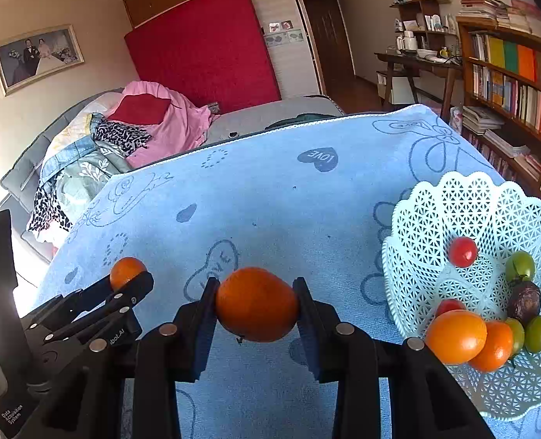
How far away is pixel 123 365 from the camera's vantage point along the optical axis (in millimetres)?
56

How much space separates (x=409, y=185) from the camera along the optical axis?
0.863ft

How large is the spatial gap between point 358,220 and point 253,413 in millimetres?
213

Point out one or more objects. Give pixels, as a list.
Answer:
- lattice basket [463, 203]
- dark wrinkled fruit [525, 300]
- large orange fruit [456, 335]

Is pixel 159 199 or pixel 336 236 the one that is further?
pixel 159 199

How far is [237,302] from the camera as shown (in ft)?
0.299

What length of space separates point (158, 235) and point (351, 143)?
0.333 metres

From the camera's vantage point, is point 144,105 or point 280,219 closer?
point 280,219

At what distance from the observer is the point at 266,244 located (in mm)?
258

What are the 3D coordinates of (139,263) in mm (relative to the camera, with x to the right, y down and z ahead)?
(-116, 39, 188)

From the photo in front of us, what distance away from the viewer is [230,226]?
293mm

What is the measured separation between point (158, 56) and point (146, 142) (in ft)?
7.516

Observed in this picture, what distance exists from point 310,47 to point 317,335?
352.0cm

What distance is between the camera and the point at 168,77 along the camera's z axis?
8.498 ft

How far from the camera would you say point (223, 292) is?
9.6 cm

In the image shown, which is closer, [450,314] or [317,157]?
[450,314]

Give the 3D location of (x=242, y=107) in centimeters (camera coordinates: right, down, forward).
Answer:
(-33.6, -143.9, 282.9)

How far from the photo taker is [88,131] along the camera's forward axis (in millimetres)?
1065
